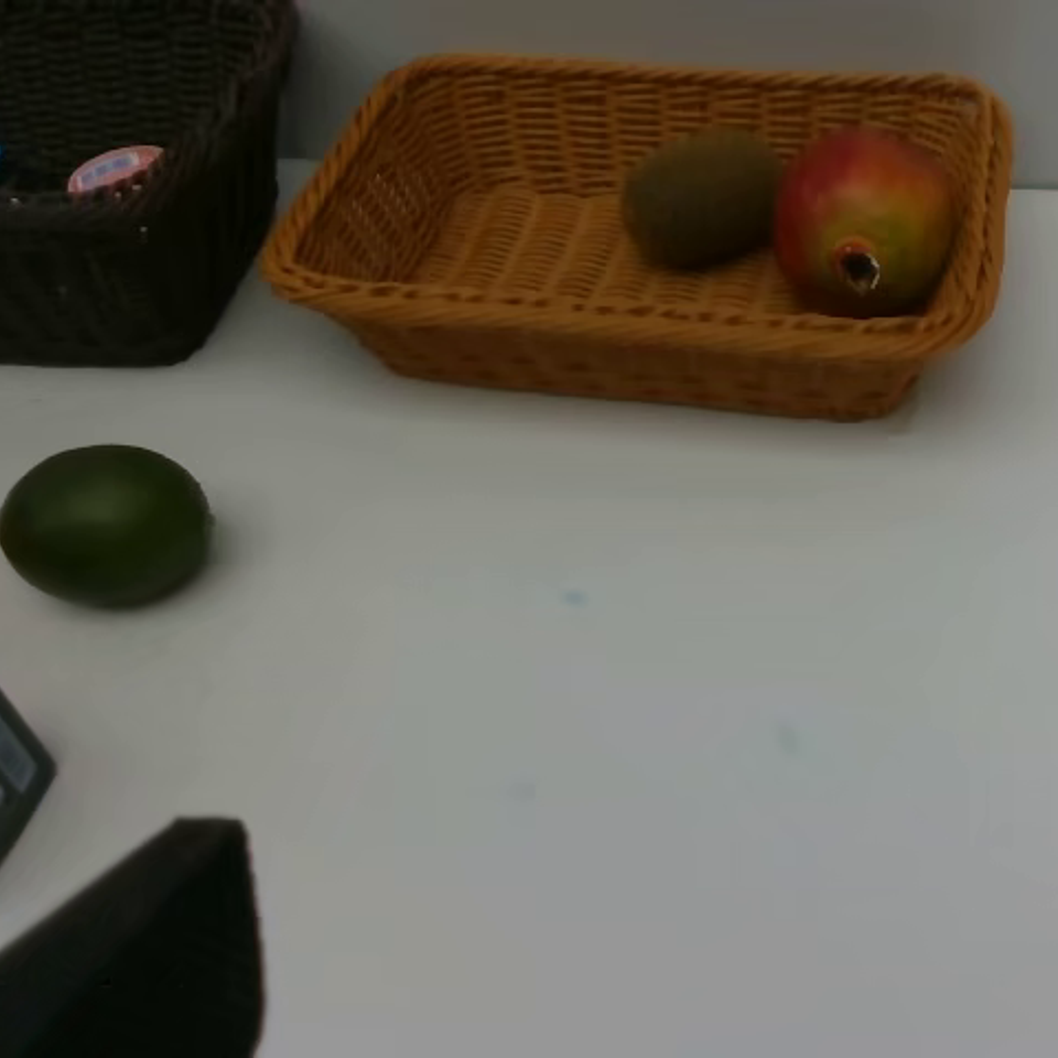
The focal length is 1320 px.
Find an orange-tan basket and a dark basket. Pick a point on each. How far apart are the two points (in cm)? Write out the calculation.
Orange-tan basket: at (631, 364), depth: about 54.6 cm
Dark basket: at (104, 241), depth: about 54.4 cm
Difference in the image plane: about 21.9 cm
Depth difference = 54.6 - 54.4 = 0.2 cm
Straight-line distance = sqrt(difference in the image plane^2 + depth difference^2) = sqrt(21.9^2 + 0.2^2) = 21.9 cm
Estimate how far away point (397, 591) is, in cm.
51.2
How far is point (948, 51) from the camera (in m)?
0.642
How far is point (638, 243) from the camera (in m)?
0.628
